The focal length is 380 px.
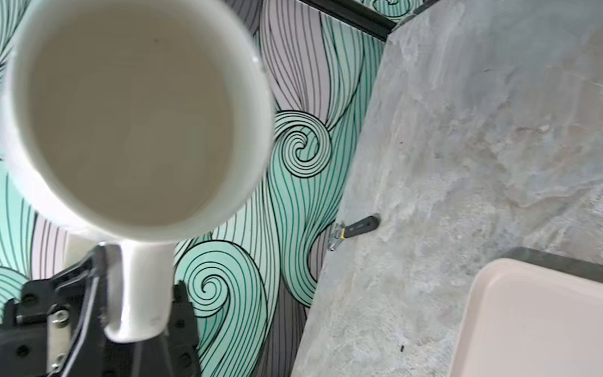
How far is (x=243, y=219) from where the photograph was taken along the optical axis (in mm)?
708

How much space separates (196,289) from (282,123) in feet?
1.085

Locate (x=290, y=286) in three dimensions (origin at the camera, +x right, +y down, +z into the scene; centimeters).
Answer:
(-2.2, 18.0, 74.0)

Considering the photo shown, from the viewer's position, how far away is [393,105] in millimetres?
619

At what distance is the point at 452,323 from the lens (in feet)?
1.213

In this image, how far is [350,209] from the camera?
654 mm

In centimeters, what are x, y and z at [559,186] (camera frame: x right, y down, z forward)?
(20.5, -0.1, 30.9)

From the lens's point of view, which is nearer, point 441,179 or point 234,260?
point 441,179

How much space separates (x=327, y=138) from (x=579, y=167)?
484 millimetres

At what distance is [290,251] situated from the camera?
0.737 m

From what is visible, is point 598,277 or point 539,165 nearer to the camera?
point 598,277

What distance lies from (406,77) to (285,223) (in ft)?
1.066

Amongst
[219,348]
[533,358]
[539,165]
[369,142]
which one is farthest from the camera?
[219,348]

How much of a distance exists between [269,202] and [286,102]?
181mm

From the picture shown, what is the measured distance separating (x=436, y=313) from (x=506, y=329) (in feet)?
0.288

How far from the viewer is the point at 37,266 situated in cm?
61.1

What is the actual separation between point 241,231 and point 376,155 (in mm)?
279

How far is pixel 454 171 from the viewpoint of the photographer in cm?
43.2

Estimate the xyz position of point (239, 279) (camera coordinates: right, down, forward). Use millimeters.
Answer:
(-116, 160, 710)

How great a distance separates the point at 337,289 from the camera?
612mm

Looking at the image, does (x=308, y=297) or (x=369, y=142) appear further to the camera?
(x=308, y=297)

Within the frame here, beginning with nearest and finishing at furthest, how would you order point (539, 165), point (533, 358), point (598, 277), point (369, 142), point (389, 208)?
1. point (598, 277)
2. point (533, 358)
3. point (539, 165)
4. point (389, 208)
5. point (369, 142)

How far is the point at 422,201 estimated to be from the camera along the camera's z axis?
0.472 meters
